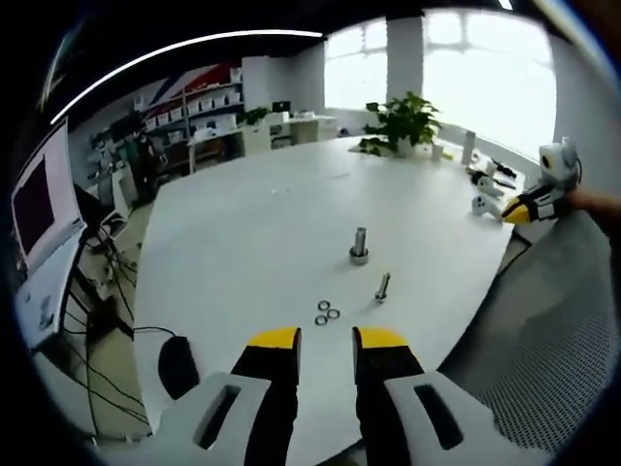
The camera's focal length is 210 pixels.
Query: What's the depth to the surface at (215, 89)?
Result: It's about 363.8 cm away.
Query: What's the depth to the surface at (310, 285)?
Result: It's about 33.3 cm away.
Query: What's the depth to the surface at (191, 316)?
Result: It's about 27.3 cm away.
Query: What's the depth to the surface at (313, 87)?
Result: It's about 384.4 cm away.
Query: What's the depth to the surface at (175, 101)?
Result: It's about 321.1 cm away.
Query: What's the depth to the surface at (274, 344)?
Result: It's about 8.5 cm away.
